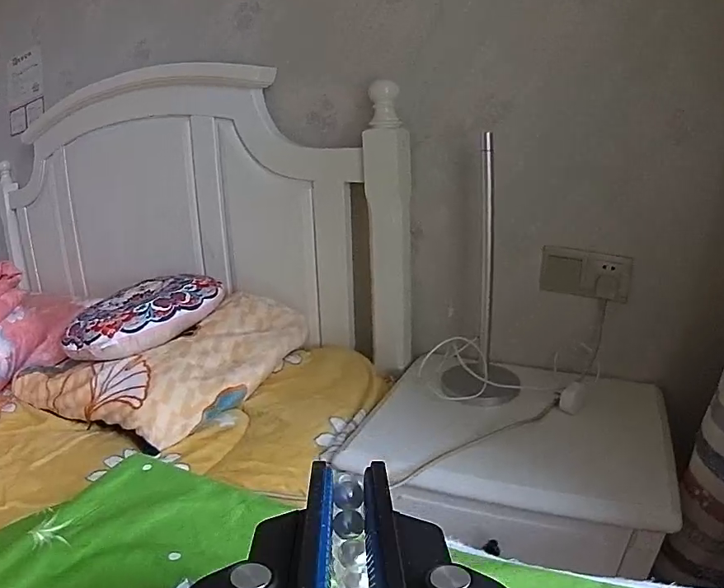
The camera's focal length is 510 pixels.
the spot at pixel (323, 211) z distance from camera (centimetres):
104.1
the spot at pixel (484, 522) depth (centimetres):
64.8
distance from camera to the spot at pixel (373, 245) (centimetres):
100.4
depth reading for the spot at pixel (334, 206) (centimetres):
103.0
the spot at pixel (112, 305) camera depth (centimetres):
101.6
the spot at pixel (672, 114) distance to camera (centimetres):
74.7
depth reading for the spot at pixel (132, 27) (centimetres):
116.0
